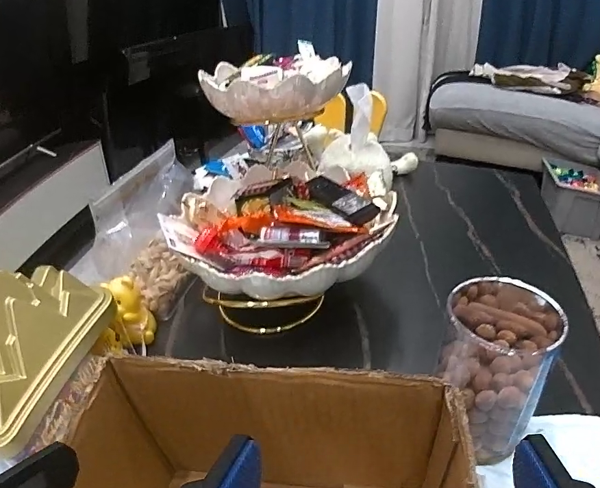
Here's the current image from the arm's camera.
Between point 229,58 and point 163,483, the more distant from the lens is point 229,58.
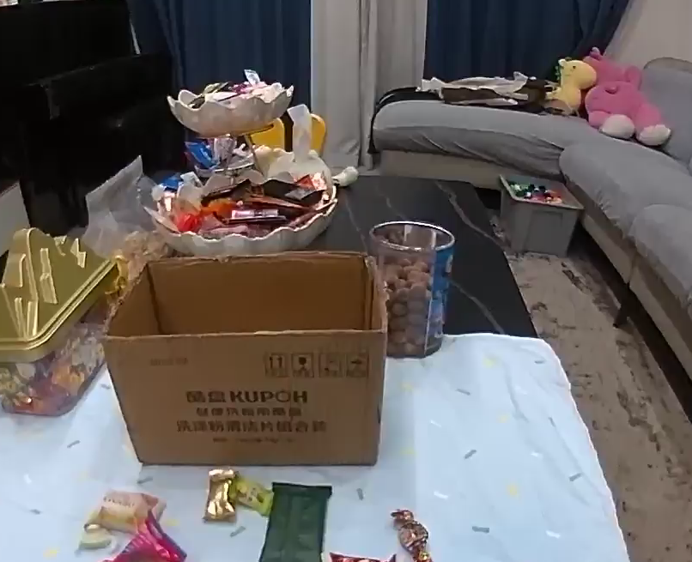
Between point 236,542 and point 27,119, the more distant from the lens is point 27,119.
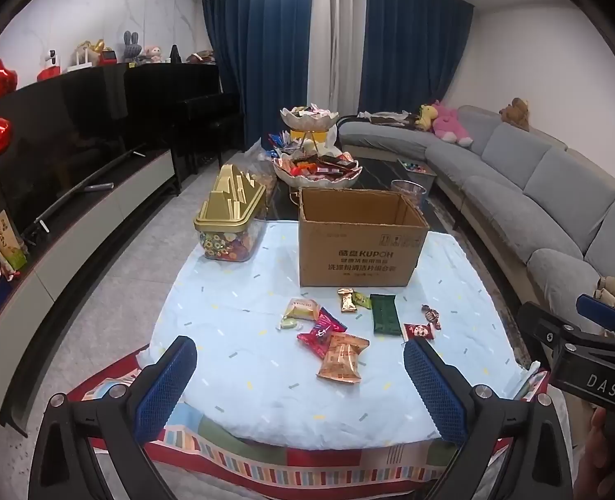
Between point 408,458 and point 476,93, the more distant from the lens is point 476,93.
